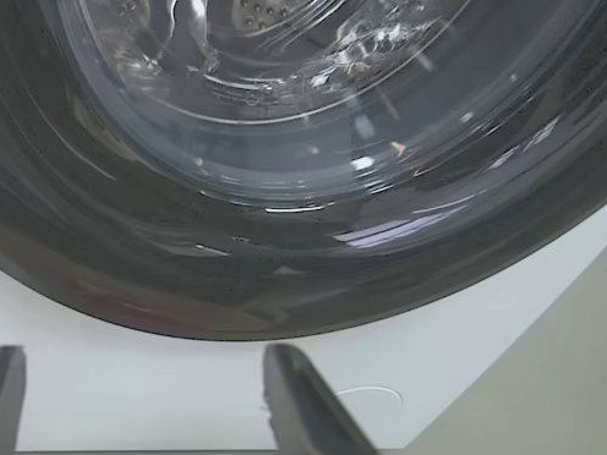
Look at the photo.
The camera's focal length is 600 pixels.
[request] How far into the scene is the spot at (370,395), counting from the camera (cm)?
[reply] ~59.6 cm
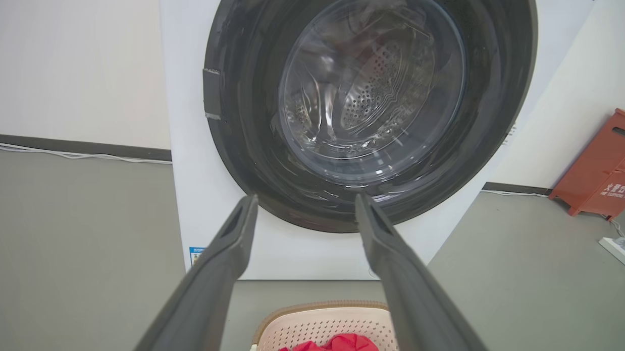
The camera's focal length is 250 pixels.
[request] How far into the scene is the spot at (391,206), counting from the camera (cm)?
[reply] ~48.0 cm
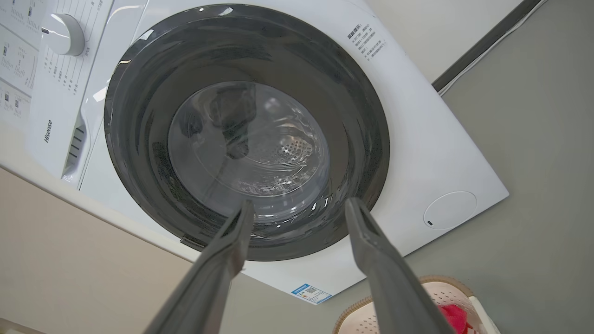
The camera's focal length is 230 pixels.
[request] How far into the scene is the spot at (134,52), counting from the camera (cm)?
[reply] ~29.9 cm
